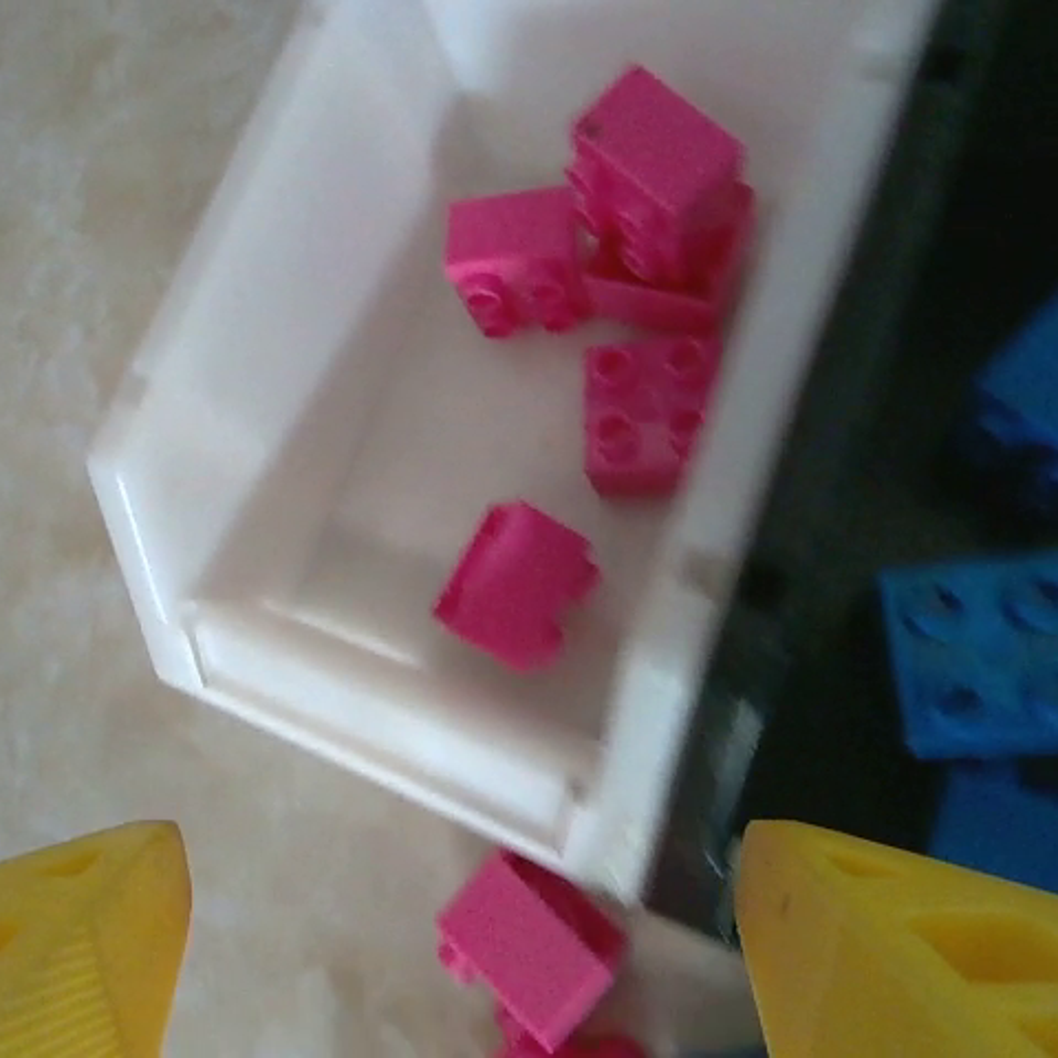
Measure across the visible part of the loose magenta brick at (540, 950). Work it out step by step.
Actual size ~ 3.3 cm
Opposite edges: (465, 887), (600, 1000)
Size in pixels = sqrt((600 - 465)**2 + (1000 - 887)**2) = 176 px
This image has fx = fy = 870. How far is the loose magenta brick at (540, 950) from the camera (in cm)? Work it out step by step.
Depth = focal length * actual size / size in pixels = 870 * 3.3 / 176 = 16.3 cm
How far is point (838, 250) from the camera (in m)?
0.13
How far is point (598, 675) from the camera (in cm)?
20.5
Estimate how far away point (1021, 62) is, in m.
0.15
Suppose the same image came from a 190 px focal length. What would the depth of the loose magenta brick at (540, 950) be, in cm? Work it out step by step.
Depth = focal length * actual size / size in pixels = 190 * 3.3 / 176 = 3.6 cm
